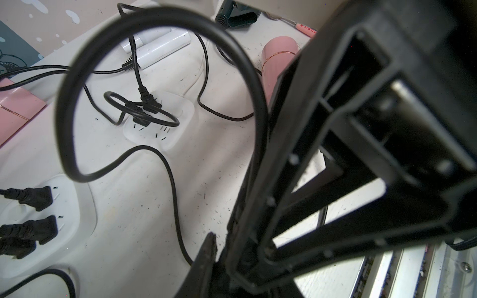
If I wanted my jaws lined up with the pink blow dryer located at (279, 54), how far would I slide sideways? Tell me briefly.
Maybe 0.066 meters to the right.
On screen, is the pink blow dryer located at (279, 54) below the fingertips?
No.
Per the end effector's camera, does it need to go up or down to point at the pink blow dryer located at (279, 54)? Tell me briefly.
Up from the camera's view.
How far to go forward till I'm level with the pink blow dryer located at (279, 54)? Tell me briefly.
0.236 meters more.
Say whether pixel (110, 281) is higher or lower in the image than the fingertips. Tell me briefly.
In the image, pixel (110, 281) appears lower than the fingertips.
